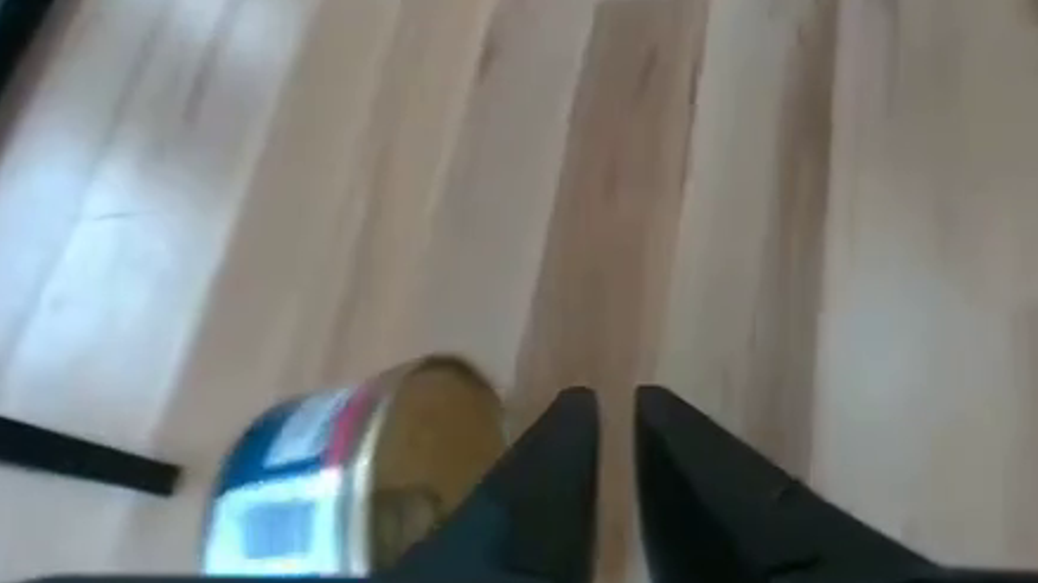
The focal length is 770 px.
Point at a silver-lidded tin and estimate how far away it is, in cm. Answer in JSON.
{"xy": [366, 458], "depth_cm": 15.8}
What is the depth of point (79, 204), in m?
0.341
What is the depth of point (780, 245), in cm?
23.0
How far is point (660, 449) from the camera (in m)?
0.086
